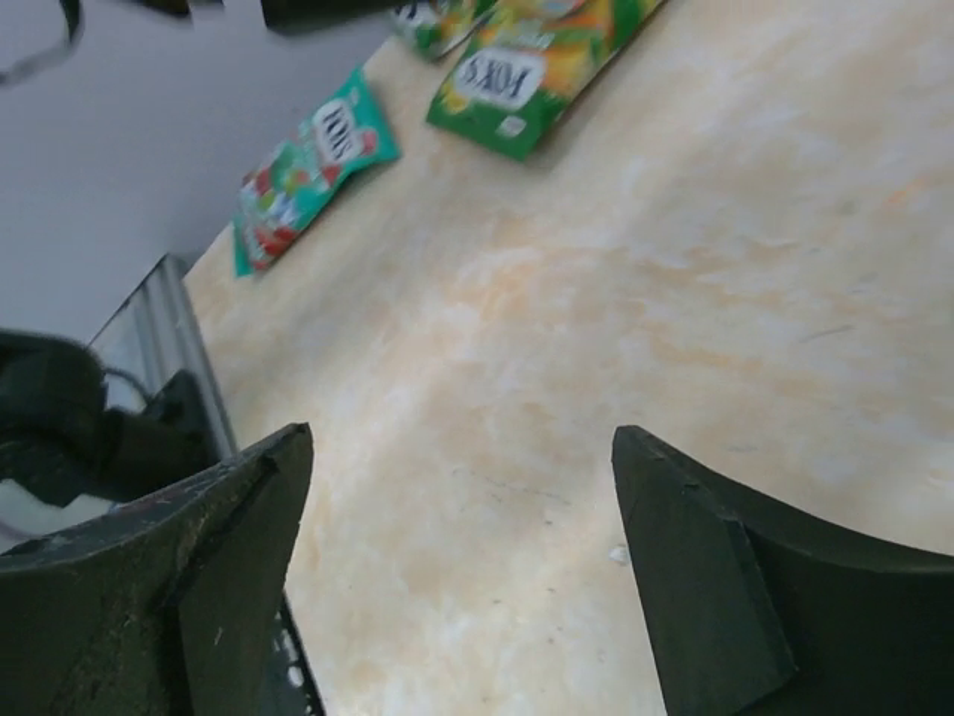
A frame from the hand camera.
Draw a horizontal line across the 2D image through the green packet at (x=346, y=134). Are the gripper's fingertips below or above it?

below

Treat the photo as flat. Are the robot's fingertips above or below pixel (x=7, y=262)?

below

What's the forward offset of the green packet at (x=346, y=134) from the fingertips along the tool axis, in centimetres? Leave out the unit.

37.8

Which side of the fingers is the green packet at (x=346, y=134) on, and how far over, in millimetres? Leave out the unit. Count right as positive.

-104

